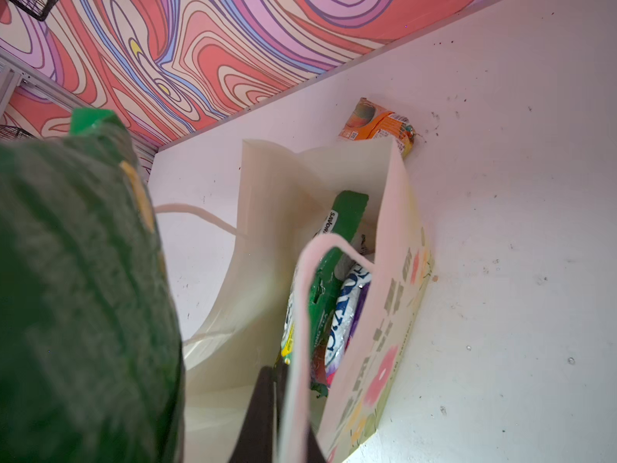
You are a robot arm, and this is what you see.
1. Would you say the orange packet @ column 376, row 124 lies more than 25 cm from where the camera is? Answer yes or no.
yes
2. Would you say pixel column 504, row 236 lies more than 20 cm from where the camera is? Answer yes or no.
yes
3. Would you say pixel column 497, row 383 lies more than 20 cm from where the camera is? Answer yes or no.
yes
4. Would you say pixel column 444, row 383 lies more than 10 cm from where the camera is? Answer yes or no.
yes
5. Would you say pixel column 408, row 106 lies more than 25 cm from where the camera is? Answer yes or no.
yes
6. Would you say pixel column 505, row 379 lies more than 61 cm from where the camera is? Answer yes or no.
no
